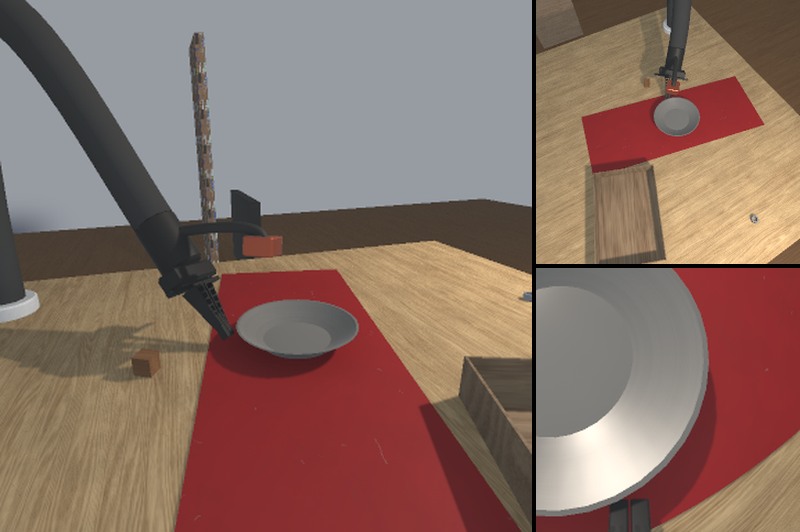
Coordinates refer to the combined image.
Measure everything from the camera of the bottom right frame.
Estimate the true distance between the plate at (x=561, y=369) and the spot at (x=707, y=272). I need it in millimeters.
The distance is about 127 mm.
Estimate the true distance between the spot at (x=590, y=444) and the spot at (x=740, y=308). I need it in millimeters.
The distance is about 143 mm.
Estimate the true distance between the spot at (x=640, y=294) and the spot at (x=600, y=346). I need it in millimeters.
The distance is about 38 mm.
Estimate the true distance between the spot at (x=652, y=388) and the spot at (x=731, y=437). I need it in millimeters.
The distance is about 64 mm.
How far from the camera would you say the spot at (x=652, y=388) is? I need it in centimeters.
The spot at (x=652, y=388) sits about 11.2 cm away.
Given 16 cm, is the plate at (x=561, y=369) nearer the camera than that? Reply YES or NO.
YES
